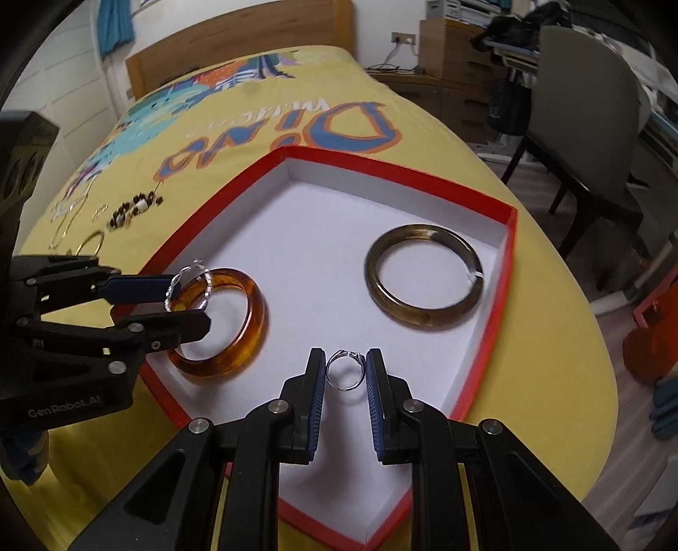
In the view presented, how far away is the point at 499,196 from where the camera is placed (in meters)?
0.235

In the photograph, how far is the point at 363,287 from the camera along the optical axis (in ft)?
0.521

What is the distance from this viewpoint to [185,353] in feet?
0.456

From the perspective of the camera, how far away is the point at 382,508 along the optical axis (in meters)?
0.088

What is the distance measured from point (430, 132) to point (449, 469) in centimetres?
39.8

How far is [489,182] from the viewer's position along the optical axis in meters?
0.250

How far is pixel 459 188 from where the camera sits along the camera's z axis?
156mm

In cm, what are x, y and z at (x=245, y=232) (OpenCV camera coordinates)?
(-8.1, -4.6, 19.8)

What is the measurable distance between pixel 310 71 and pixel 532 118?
0.817m

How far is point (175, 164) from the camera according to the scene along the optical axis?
0.292m

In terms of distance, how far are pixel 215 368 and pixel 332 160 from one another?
6.93 inches

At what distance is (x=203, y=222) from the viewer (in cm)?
17.3

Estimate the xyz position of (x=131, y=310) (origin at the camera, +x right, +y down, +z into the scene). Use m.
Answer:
(-0.144, 0.015, 0.133)

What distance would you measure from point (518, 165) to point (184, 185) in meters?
1.715

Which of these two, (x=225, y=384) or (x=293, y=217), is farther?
(x=293, y=217)

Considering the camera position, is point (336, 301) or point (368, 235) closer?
point (336, 301)

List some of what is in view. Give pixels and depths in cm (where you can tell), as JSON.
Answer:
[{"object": "dark brown bangle", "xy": [424, 283]}, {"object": "small silver ring", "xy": [345, 369]}, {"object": "box", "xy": [511, 237], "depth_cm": 13.1}]

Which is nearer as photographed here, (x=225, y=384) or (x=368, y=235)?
(x=225, y=384)
